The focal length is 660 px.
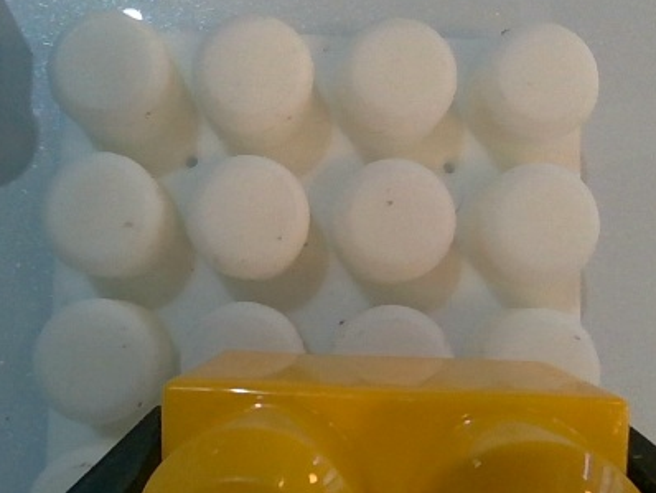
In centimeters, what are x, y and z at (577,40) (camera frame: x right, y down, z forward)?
(5.4, -4.5, 14.7)

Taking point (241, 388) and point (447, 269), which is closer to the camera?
point (241, 388)

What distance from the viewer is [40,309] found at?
0.532ft

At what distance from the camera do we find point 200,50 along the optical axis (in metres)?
0.146

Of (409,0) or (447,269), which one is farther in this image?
(409,0)

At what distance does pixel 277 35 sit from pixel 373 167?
0.116ft

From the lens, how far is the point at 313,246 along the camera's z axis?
15.3 cm

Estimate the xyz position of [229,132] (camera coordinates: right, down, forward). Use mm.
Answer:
(-22, -25, 148)

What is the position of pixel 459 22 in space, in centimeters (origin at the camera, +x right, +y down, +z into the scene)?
(3.4, -5.8, 17.5)

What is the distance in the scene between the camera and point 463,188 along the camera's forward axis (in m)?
0.154

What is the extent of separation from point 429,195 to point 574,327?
0.136 ft

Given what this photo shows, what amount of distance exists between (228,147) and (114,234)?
1.29 inches

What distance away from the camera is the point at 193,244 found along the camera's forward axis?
0.142m

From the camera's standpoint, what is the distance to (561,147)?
15.8 centimetres

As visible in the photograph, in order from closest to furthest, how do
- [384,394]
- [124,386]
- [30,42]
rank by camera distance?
[384,394] → [124,386] → [30,42]

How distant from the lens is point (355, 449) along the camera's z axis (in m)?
0.080

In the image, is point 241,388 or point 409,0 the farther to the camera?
point 409,0

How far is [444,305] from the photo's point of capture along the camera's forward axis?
15.1cm

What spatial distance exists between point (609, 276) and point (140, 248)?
4.51 inches

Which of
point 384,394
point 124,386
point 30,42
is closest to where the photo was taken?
point 384,394

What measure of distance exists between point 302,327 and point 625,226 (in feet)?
0.285

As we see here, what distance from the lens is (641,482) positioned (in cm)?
8.0

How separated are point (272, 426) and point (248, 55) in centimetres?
9.6
